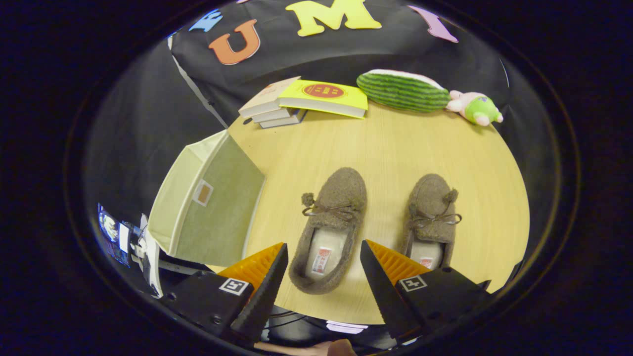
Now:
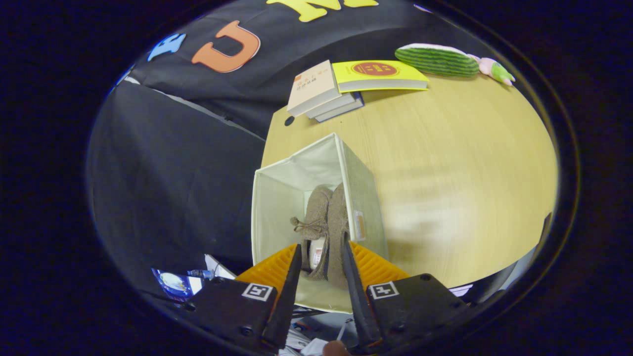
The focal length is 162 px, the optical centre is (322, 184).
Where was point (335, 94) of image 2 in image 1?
[274, 106]
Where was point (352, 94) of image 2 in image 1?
[289, 109]
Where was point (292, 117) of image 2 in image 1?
[250, 118]
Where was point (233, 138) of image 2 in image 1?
[204, 122]
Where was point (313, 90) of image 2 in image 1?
[264, 99]
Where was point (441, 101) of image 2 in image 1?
[369, 130]
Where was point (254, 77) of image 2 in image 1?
[243, 75]
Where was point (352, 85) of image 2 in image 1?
[290, 101]
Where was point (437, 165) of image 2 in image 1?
[318, 184]
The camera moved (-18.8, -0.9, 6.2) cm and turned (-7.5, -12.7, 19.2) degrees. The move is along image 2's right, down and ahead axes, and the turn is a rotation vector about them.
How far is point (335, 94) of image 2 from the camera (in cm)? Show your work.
Same point in image 1: (274, 106)
Lens distortion: too large to triangulate
Depth by eye: about 38.4 cm
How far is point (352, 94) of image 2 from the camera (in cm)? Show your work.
Same point in image 1: (289, 109)
Lens distortion: too large to triangulate
Depth by eye: about 40.0 cm
